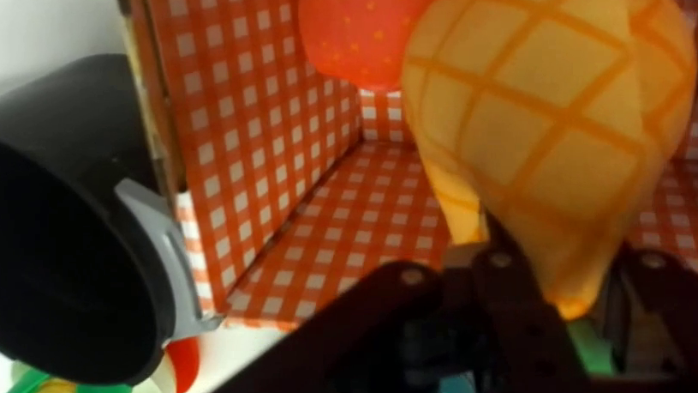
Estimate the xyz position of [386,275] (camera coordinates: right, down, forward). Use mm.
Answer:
(7, 15, 123)

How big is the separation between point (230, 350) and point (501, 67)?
0.864 ft

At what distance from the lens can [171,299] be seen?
22.4 centimetres

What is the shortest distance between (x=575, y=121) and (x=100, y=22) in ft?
0.75

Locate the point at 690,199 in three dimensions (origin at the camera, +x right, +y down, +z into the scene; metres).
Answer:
(0.122, 0.001, 0.212)

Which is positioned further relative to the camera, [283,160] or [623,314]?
[283,160]

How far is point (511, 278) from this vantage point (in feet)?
0.39

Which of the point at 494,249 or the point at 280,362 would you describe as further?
the point at 494,249

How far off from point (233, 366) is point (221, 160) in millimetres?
207

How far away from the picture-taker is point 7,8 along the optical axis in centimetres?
29.1

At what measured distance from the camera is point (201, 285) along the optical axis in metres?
0.19

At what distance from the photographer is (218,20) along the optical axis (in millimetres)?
168

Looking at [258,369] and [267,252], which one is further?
[267,252]

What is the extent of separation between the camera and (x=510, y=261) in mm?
126

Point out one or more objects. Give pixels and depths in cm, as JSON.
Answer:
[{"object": "red-checked basket", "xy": [238, 57], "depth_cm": 17.8}, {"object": "yellow-orange pineapple", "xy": [546, 75], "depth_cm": 12.9}]

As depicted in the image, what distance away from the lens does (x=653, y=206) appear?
0.21 meters

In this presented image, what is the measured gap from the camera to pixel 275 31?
19.2 cm

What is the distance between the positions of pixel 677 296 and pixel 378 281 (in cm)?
5.4
